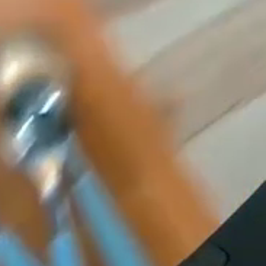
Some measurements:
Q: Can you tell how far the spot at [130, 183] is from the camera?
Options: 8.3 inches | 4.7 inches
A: 8.3 inches
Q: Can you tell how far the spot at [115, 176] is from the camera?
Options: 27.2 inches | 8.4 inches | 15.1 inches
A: 8.4 inches
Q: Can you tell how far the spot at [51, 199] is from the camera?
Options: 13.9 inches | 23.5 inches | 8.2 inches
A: 8.2 inches
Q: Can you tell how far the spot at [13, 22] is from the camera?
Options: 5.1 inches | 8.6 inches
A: 8.6 inches
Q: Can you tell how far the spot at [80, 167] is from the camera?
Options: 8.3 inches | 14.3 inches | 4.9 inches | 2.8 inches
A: 8.3 inches
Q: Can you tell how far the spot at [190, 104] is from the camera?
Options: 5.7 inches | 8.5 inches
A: 8.5 inches
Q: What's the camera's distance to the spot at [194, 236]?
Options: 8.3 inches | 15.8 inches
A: 8.3 inches
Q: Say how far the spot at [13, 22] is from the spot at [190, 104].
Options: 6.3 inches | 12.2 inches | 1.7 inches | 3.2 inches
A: 3.2 inches
